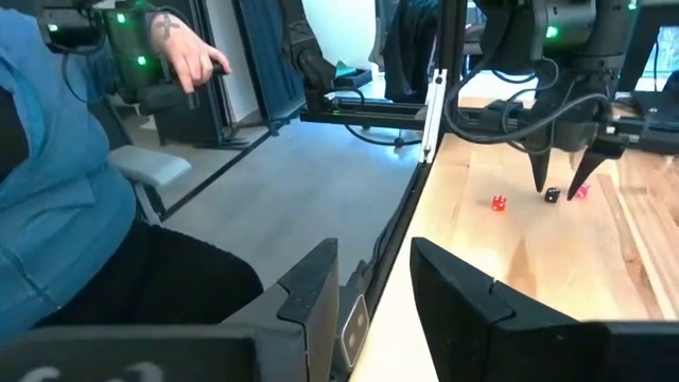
**Question:** Work out whether the point at (326,226) or the point at (308,117) is the more distant one.
**Answer:** The point at (326,226).

**Question:** does the point at (529,220) sit further than 0.8 metres away from the lens
(yes/no)
**Answer:** No.

**Question:** I need the depth offset of the point at (300,145) relative to the point at (534,39), please.
**Answer:** 2.16 metres.

**Question:** Looking at this photo, is the point at (327,39) farther from the camera than the point at (237,173)? (yes/no)
**Answer:** Yes.

